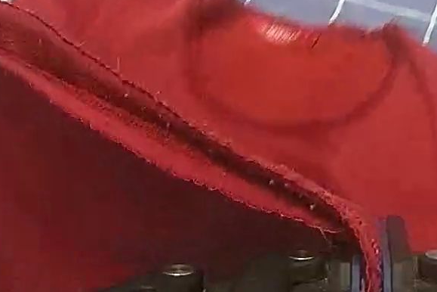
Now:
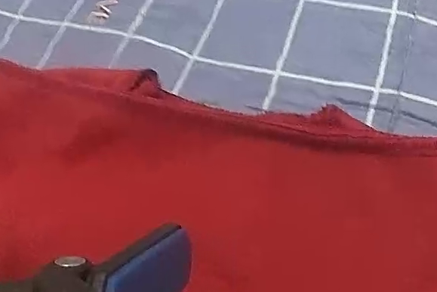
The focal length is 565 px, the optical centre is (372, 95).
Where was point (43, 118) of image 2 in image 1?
[117, 13]
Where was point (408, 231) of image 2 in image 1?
out of view
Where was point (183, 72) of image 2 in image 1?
out of view
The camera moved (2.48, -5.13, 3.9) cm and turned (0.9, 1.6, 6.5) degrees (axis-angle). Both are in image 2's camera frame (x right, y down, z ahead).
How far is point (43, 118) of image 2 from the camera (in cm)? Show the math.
Same point in image 1: (117, 13)
Lens distortion: too large to triangulate
Depth ≈ 36.9 cm
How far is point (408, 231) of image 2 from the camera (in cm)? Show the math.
Same point in image 1: out of view, so can't triangulate
Depth ≈ 31.7 cm
